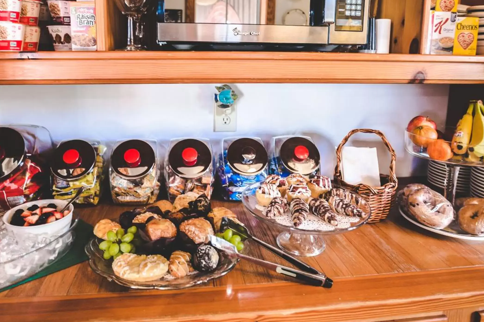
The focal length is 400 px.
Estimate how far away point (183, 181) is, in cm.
114.5
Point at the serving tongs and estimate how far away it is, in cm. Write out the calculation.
Position in the image: (272, 266)
Edge pixels: (210, 241), (330, 287)
Apparent size = √((330 − 210)² + (287 − 241)²) = 129 px
Real size ≈ 26.7 cm
Depth = focal length × real size / apparent size = 400 × 26.7 / 129 = 82.8 cm
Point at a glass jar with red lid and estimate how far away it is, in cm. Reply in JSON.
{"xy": [7, 166], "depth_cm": 107.9}
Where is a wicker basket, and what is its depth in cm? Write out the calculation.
Position in the image: (366, 190)
Edge pixels: (352, 130), (384, 217)
Apparent size = √((384 − 352)² + (217 − 130)²) = 93 px
Real size ≈ 25.0 cm
Depth = focal length × real size / apparent size = 400 × 25.0 / 93 = 107.5 cm
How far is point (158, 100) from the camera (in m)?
1.274
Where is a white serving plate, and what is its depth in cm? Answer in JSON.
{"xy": [456, 234], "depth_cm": 100.8}
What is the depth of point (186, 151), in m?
1.150
